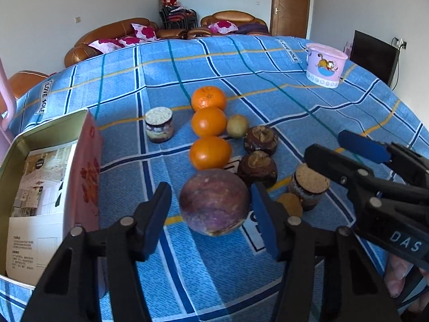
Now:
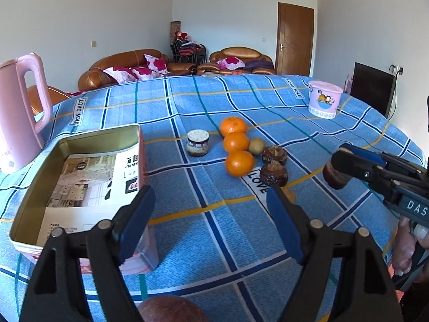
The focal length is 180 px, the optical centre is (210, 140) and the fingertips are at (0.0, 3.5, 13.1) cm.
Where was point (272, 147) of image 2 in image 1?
[257, 128]
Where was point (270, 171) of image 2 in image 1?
[252, 168]
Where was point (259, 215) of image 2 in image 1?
[231, 235]
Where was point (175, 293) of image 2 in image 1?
out of view
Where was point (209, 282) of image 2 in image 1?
[160, 321]
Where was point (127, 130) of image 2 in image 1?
[78, 117]
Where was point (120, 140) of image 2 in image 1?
[75, 128]
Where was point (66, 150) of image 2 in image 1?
[24, 148]
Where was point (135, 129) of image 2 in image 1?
[84, 115]
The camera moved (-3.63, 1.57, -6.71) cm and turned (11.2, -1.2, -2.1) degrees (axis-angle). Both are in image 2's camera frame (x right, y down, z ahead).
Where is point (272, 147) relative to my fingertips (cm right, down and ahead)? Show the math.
In image 1: (257, 128)
Lens distortion: small
With the camera's turn undone = (257, 128) rotated by (-11.2, 1.2, 2.1) degrees = (261, 165)
Parallax in y = 165 - 147 = 18 px
Pixels from centre = 165 - 140 = 25 px
Depth = (focal length * move down - pixels from centre * move ahead) / parallax = (180 * 1.57 - 25 * (-6.71)) / 18 = (282.6 - (-167.75)) / 18 = 450.35 / 18 = 25.0 cm
Right of the camera ~ 9.0 cm
Down from the camera ~ 1.0 cm
Offset = (right, down, depth) - fingertips = (9.0, 1.0, 25.0) - (0.0, 3.5, 13.1) = (9.0, -2.5, 11.9) cm
Would the fingertips close on that exact spot? no
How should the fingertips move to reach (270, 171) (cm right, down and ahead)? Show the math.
In image 1: (252, 168)
Lens distortion: small
With the camera's turn undone = (252, 168) rotated by (-11.2, 1.2, 2.1) degrees = (257, 208)
Parallax in y = 208 - 171 = 37 px
Pixels from centre = 208 - 140 = 68 px
Depth = (focal length * move down - pixels from centre * move ahead) / parallax = (180 * 1.57 - 68 * (-6.71)) / 37 = (282.6 - (-456.28)) / 37 = 738.88 / 37 = 20.0 cm
Right of the camera ~ 7.1 cm
Down from the camera ~ 3.6 cm
Offset = (right, down, depth) - fingertips = (7.1, 3.6, 20.0) - (0.0, 3.5, 13.1) = (7.1, 0.1, 6.9) cm
Would the fingertips close on that exact spot? no
